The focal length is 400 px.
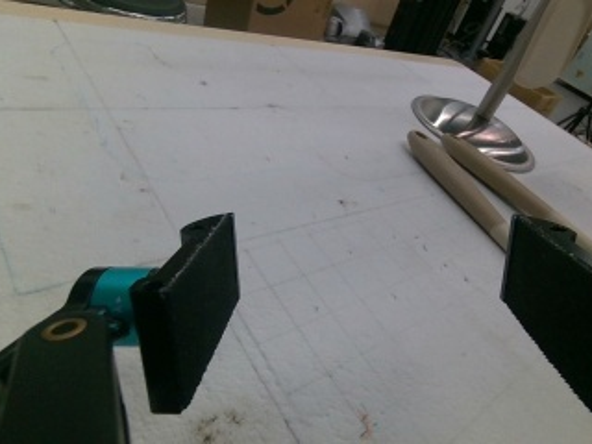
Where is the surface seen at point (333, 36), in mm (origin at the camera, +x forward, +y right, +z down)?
(2462, 237, -1148)

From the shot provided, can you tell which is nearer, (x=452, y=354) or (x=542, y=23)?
(x=452, y=354)

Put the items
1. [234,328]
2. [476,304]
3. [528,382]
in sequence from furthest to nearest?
[476,304] > [528,382] > [234,328]

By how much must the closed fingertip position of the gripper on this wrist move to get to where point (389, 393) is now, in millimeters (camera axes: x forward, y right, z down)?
(54, 19, 65)

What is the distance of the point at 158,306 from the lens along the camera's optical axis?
69mm

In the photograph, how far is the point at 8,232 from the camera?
0.175 m

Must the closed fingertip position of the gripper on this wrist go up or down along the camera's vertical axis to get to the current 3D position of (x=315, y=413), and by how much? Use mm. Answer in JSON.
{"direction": "down", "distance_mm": 65}

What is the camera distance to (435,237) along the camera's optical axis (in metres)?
0.265

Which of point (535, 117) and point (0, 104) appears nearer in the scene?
point (0, 104)

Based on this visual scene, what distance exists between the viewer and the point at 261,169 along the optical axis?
0.871ft

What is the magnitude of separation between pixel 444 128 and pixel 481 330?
0.833ft

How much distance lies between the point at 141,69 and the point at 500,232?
0.296 meters

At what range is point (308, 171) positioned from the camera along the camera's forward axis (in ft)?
0.920

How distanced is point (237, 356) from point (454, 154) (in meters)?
0.285

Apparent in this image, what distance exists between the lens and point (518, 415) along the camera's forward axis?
0.174 m

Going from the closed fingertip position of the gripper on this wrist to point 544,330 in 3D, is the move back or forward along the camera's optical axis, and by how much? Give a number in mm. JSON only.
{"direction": "back", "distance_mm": 30}

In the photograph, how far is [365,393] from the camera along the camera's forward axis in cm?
16.3

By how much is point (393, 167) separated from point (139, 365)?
0.246 m

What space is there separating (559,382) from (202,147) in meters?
0.246

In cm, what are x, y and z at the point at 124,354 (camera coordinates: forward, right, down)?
(14.0, -5.7, 4.4)

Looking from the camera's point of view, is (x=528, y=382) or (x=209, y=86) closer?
(x=528, y=382)

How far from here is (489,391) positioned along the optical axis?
0.181 metres

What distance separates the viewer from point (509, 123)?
53.7 cm

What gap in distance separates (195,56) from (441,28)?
238.4cm

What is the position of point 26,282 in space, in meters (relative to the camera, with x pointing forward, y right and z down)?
(0.161, -0.101, 0.023)

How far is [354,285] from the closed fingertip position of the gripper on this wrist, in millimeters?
101

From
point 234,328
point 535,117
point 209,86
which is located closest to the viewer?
point 234,328
